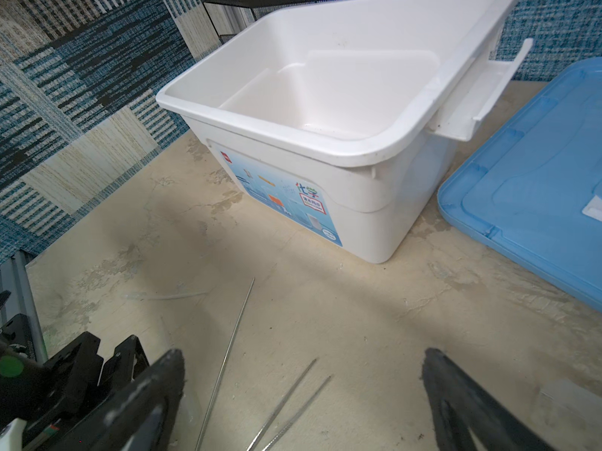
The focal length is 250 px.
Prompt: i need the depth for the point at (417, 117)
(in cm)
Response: Close to 14.2 cm.

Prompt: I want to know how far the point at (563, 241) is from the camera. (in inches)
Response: The depth is 9.3 in.

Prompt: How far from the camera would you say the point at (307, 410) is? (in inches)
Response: The depth is 9.0 in.

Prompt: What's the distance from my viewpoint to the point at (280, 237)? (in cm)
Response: 35.2 cm, roughly.

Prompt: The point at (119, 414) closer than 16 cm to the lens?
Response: yes

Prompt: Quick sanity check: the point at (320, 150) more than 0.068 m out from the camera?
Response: yes

